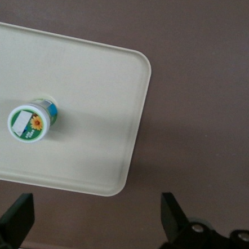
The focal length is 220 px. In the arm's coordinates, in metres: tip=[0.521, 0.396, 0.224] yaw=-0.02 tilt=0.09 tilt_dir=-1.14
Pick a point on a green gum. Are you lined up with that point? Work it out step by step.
Green gum: pixel (30, 123)
Where the gripper would land: (102, 122)
Error right in the image ≈ -0.096 m
Error up in the image ≈ 0.020 m
Image right, in the arm's axes = (cos(yaw), sin(yaw)) = (cos(-0.02), sin(-0.02)) = (1.000, -0.020)
Image up, in the arm's axes = (-sin(yaw), cos(yaw)) = (0.020, 1.000)
Move = error right * image right + error up * image up = -0.096 * (1.000, -0.020) + 0.020 * (0.020, 1.000) = (-0.096, 0.022) m
Target = tip + move = (0.521, 0.396) + (-0.096, 0.022) = (0.425, 0.418) m
Distance to move = sqrt((-0.096)^2 + 0.022^2) = 0.098 m
Lined up (within 0.02 m)? 0.098 >= 0.02, so no
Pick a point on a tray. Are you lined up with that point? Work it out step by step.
Tray: pixel (97, 96)
Where the gripper would land: (102, 122)
Error right in the image ≈ -0.006 m
Error up in the image ≈ 0.046 m
Image right, in the arm's axes = (cos(yaw), sin(yaw)) = (cos(-0.02), sin(-0.02)) = (1.000, -0.020)
Image up, in the arm's axes = (-sin(yaw), cos(yaw)) = (0.020, 1.000)
Move = error right * image right + error up * image up = -0.006 * (1.000, -0.020) + 0.046 * (0.020, 1.000) = (-0.005, 0.046) m
Target = tip + move = (0.521, 0.396) + (-0.005, 0.046) = (0.516, 0.442) m
Distance to move = sqrt((-0.005)^2 + 0.046^2) = 0.046 m
Lined up (within 0.02 m)? 0.046 >= 0.02, so no
